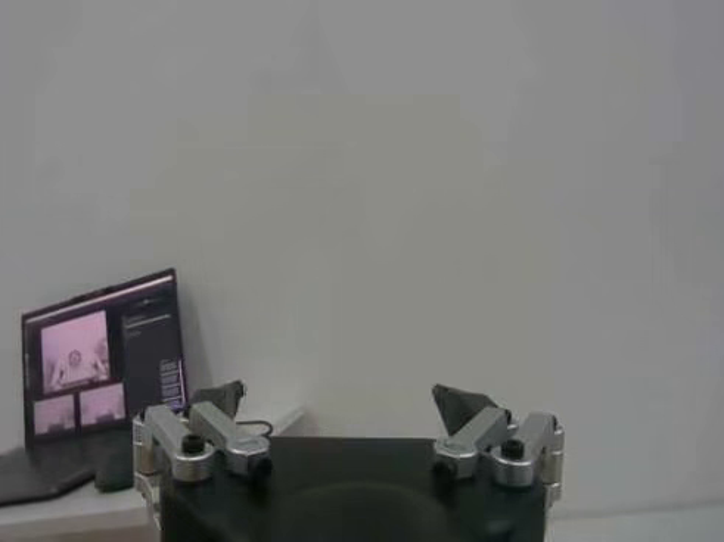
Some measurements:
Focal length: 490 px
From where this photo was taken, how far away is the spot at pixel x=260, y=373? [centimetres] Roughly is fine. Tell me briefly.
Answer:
About 79 cm.
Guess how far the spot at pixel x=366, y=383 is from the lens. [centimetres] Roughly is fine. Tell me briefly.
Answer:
Somewhere near 74 cm.
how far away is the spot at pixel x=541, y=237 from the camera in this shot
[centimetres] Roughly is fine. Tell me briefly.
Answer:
69 cm from the camera.
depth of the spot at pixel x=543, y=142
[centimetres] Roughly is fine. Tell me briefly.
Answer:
69 cm from the camera.
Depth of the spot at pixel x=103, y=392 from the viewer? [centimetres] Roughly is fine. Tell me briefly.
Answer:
Roughly 83 cm from the viewpoint.
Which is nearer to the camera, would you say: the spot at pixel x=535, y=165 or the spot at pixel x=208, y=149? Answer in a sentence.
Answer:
That would be the spot at pixel x=535, y=165.
